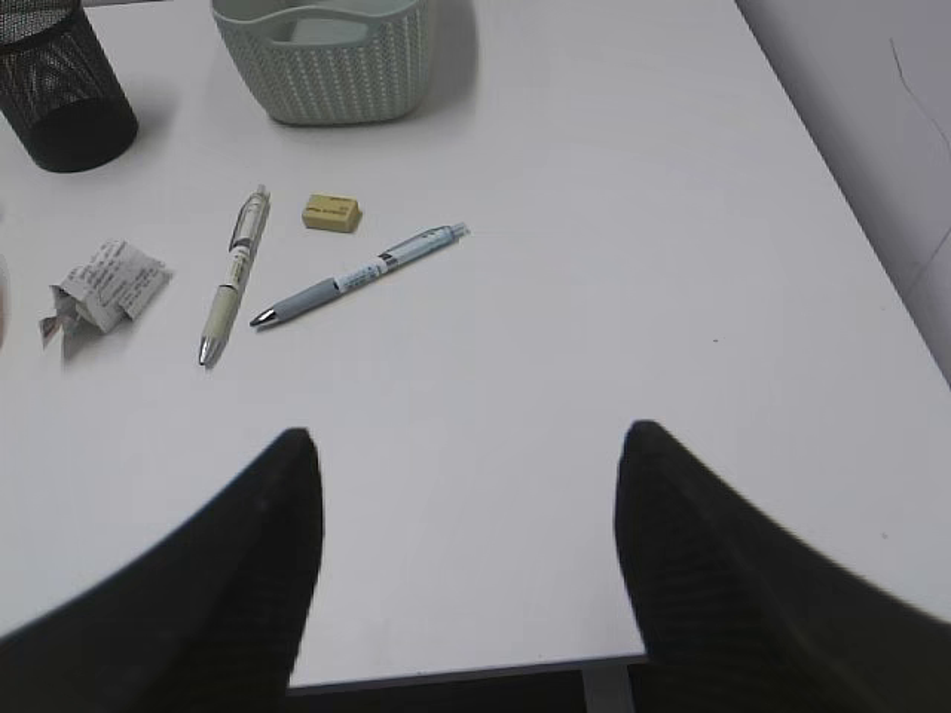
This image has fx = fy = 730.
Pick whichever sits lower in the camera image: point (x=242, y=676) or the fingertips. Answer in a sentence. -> In the camera image, point (x=242, y=676) appears lower than the fingertips.
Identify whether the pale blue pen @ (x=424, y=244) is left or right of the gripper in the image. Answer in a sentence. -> Relative to the end effector, the pale blue pen @ (x=424, y=244) falls on the left.
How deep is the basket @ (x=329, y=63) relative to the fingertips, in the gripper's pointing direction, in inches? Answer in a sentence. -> Depth-wise, along the approach, the basket @ (x=329, y=63) lies in front of the fingers by 16.3in.
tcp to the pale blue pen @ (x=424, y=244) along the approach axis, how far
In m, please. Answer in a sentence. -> Along the tool axis, the pale blue pen @ (x=424, y=244) sits beyond the tool tip by 0.331m.
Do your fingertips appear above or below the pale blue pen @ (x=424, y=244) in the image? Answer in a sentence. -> In the image, the fingertips are below the pale blue pen @ (x=424, y=244).
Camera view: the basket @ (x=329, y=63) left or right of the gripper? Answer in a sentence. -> To reach the basket @ (x=329, y=63), the hand has to go left.
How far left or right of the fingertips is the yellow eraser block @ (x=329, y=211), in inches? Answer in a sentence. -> To line the gripper up with the yellow eraser block @ (x=329, y=211), it needs to move 3.3in left.
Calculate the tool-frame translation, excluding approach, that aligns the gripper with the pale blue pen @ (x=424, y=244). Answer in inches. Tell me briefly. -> The gripper should go 0.9in left and 2.6in down.
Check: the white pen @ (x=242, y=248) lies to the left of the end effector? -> Yes.
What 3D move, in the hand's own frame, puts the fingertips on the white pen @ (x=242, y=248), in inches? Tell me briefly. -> Move the gripper 5.3in left, 2.7in down and 13.2in forward.
